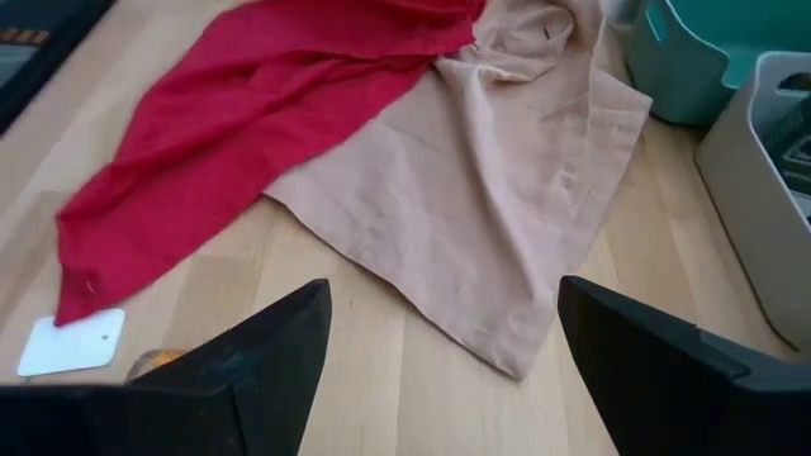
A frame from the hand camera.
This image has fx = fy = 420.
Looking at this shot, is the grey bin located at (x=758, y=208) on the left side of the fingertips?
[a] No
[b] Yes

a

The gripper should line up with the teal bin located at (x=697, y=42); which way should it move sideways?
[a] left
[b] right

b

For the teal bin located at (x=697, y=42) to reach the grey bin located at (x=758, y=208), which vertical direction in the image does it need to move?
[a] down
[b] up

a

